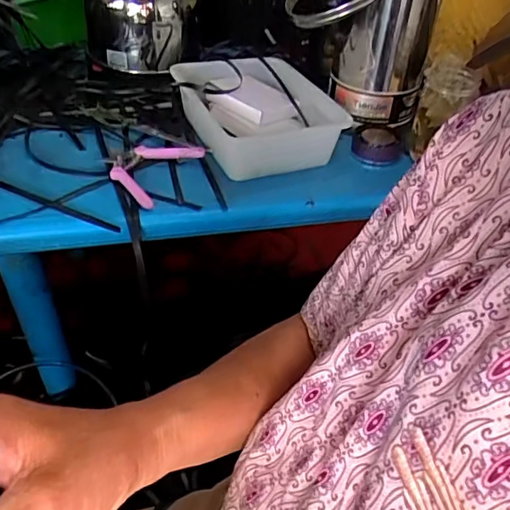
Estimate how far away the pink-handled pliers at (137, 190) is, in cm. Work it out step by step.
Edge pixels: (109, 158), (202, 158)
Real size parallel to the image plane: about 13.3 cm
Apparent size = 202 - 109 = 93 px
Focal length: about 510 px
Depth = focal length * real size / apparent size = 510 * 13.3 / 93 = 72.9 cm
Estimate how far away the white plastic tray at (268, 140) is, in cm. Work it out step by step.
Edge pixels: (186, 118), (352, 118)
Real size parallel to the image plane: about 26.0 cm
Apparent size = 352 - 186 = 166 px
Depth = focal length * real size / apparent size = 510 * 26.0 / 166 = 79.9 cm
